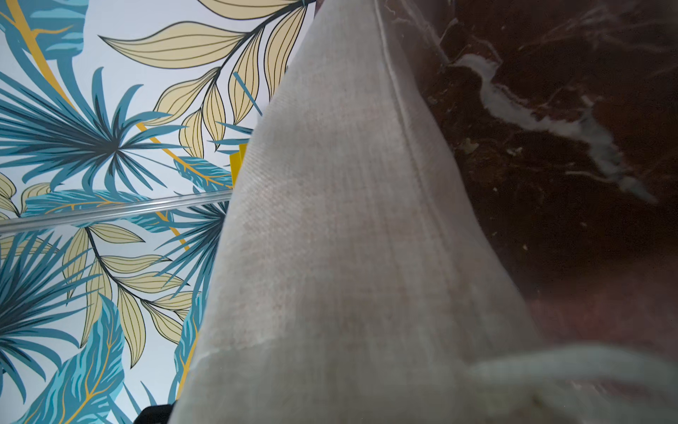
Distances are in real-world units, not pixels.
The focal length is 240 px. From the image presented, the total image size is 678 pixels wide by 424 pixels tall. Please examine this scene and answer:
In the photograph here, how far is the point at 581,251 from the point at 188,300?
3.163ft

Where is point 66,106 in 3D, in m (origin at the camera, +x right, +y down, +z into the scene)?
(-0.532, -0.190, 0.474)

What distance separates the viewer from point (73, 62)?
1.336ft

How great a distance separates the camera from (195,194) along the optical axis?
0.896 m

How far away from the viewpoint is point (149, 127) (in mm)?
569

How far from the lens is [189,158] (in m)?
0.709

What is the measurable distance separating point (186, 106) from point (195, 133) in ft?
0.305

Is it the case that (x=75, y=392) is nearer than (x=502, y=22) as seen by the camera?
No

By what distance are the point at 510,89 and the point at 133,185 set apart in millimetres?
964

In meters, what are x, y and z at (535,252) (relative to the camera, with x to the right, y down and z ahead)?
(0.107, 0.022, 0.125)

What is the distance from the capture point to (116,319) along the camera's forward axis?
745 millimetres

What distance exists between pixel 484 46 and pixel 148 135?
714mm

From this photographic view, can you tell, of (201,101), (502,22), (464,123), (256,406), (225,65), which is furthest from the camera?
(201,101)

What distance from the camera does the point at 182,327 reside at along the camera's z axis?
0.779 metres

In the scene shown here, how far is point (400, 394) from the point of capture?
0.064 metres

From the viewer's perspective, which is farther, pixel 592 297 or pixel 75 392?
pixel 75 392

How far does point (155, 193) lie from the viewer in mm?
830

